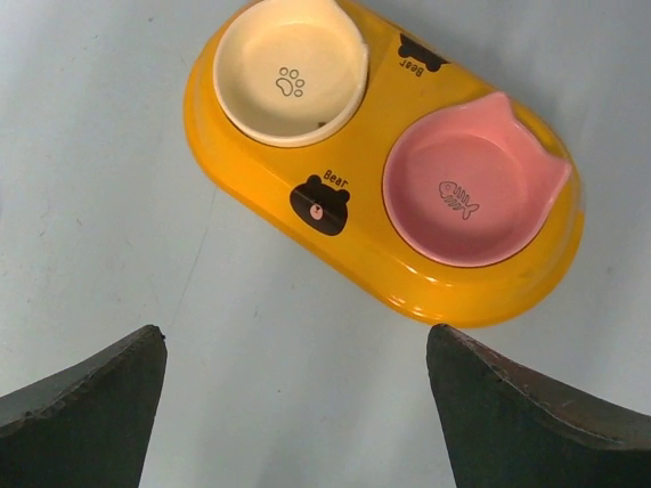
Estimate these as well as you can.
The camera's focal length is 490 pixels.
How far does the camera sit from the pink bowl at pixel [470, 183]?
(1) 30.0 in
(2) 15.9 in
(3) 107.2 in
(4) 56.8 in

2

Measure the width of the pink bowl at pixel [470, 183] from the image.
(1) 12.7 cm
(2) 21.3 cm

1

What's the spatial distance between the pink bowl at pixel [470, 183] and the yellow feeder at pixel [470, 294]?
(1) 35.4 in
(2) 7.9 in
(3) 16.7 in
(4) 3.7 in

4

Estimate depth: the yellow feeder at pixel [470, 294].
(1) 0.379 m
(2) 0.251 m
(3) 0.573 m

1

